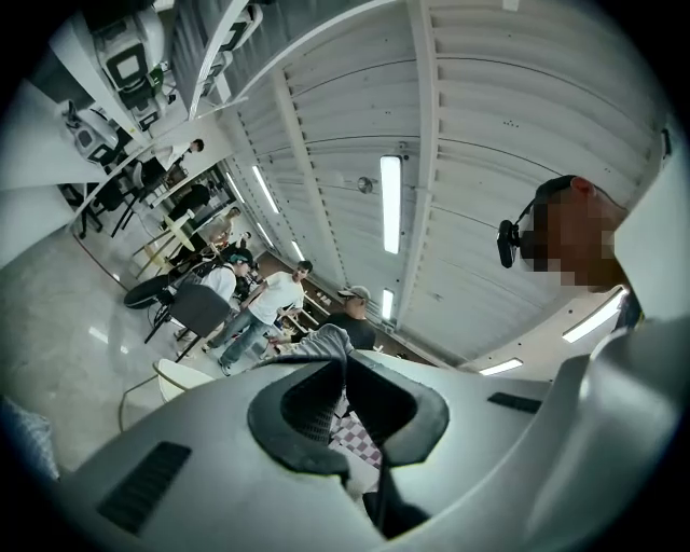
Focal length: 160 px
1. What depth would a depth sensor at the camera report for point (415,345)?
4.09 meters
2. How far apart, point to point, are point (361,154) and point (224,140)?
4.43 meters
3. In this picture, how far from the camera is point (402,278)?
3.10 meters
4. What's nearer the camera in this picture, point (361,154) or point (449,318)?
Point (361,154)
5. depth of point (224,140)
3.23 meters
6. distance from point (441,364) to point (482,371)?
1.17 meters
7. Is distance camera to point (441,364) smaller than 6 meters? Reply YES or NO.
YES
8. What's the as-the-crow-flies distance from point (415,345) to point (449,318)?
1.63 meters
